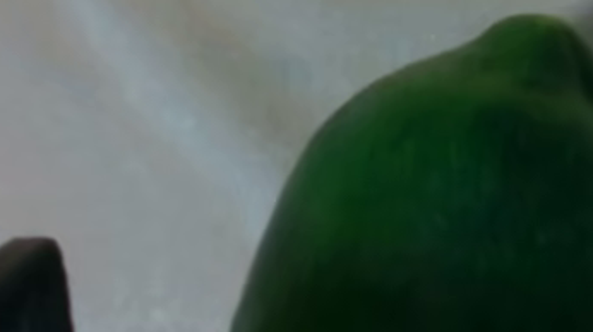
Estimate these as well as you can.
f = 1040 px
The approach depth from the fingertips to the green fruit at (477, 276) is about 7 millimeters.
